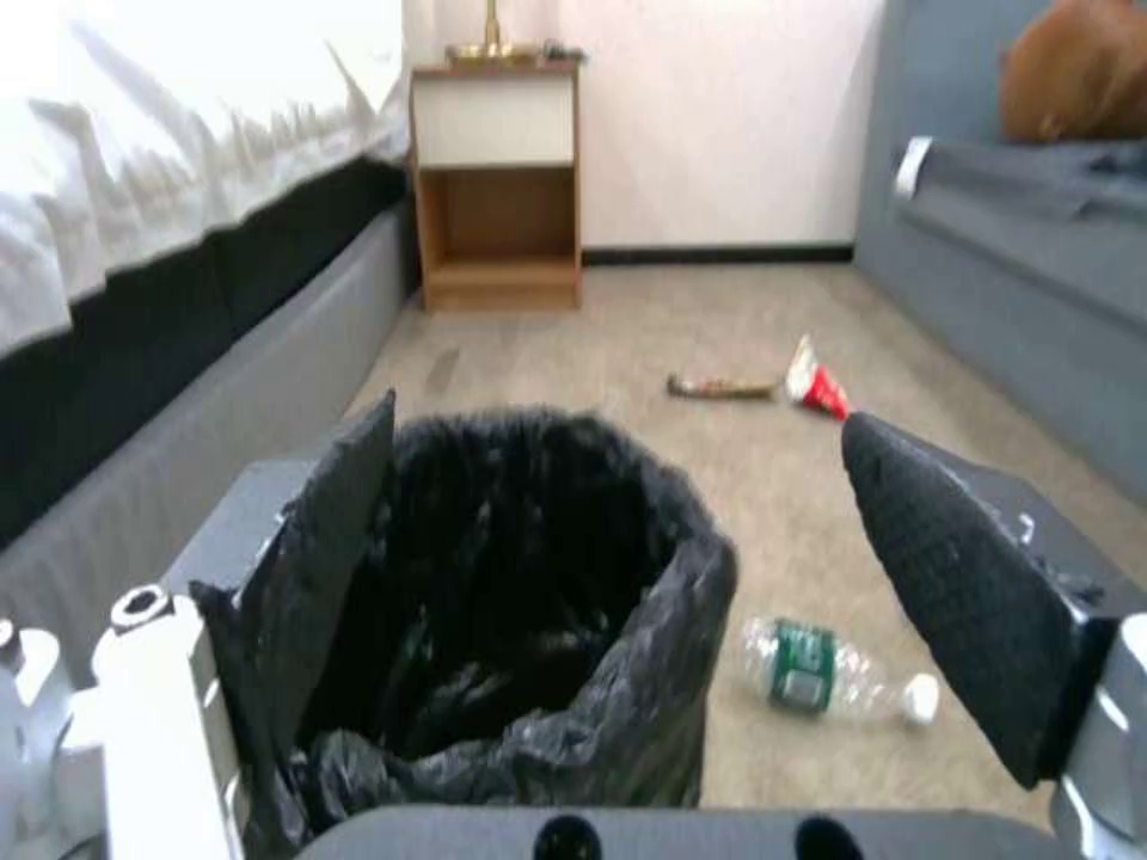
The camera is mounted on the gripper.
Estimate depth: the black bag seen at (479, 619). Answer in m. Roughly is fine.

0.45

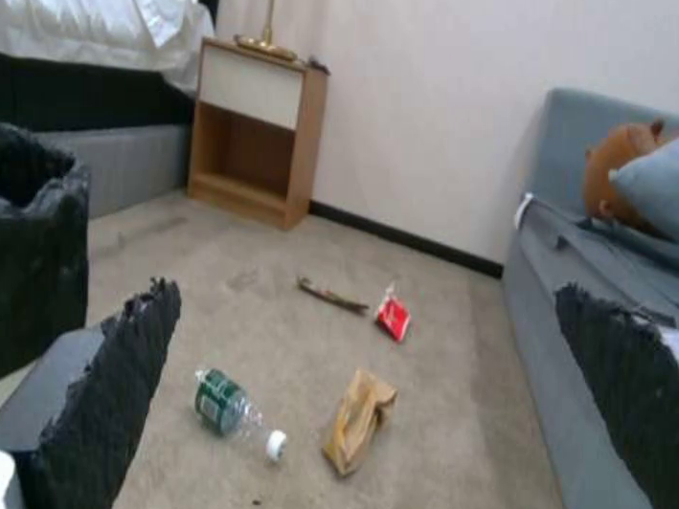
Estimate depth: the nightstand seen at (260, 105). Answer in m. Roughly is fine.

1.62

